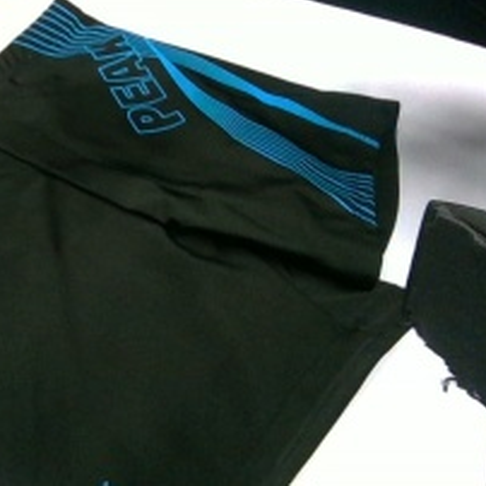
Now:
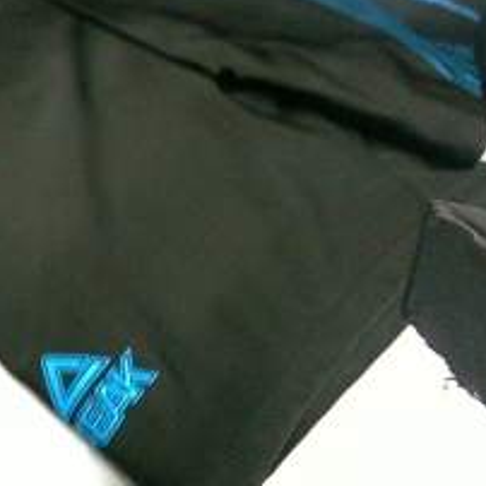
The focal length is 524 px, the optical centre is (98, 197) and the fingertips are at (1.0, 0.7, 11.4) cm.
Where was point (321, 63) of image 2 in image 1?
[247, 210]
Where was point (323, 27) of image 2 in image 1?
[247, 173]
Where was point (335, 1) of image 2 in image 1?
[258, 143]
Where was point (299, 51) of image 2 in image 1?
[228, 199]
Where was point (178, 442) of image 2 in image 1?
out of view
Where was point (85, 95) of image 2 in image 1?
[58, 251]
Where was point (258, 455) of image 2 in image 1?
out of view
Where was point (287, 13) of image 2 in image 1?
[219, 159]
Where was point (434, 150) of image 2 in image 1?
[342, 276]
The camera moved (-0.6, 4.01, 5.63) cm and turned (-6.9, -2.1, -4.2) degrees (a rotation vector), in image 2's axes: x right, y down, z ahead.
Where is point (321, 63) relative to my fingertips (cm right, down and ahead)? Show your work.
In image 1: (247, 210)
Lens distortion: small
With the camera's turn undone = (247, 210) rotated by (6.9, 2.1, 4.2) degrees = (269, 158)
Shift in y = 158 - 63 = 95 px
Pixels from centre = 158 - 197 = -39 px
Depth = (focal length * move down - pixels from centre * move ahead) / shift = (524 * 4.01 - (-39) * 5.63) / 95 = (2101.24 - (-219.57)) / 95 = 2320.81 / 95 = 24.4 cm
Right of the camera = (x - centre x) * depth / focal length = (321 - 98) * 24.4 / 524 = 10.4 cm
Down from the camera = (y - centre y) * depth / focal length = (63 - 197) * 24.4 / 524 = -6.2 cm
From the fingertips = (right, down, depth) - fingertips = (10.4, -6.2, 24.4) - (1.0, 0.7, 11.4) = (9.4, -6.9, 13.0) cm
Would closing now pinch that exact spot? no
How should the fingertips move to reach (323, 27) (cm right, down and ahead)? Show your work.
In image 1: (247, 173)
Lens distortion: small
With the camera's turn undone = (247, 173) rotated by (6.9, 2.1, 4.2) degrees = (274, 121)
Shift in y = 121 - 27 = 94 px
Pixels from centre = 121 - 197 = -76 px
Depth = (focal length * move down - pixels from centre * move ahead) / shift = (524 * 4.01 - (-76) * 5.63) / 94 = (2101.24 - (-427.88)) / 94 = 2529.12 / 94 = 26.9 cm
Right of the camera = (x - centre x) * depth / focal length = (323 - 98) * 26.9 / 524 = 11.6 cm
Down from the camera = (y - centre y) * depth / focal length = (27 - 197) * 26.9 / 524 = -8.7 cm
From the fingertips = (right, down, depth) - fingertips = (11.6, -8.7, 26.9) - (1.0, 0.7, 11.4) = (10.6, -9.4, 15.5) cm
Would closing now pinch that exact spot? no
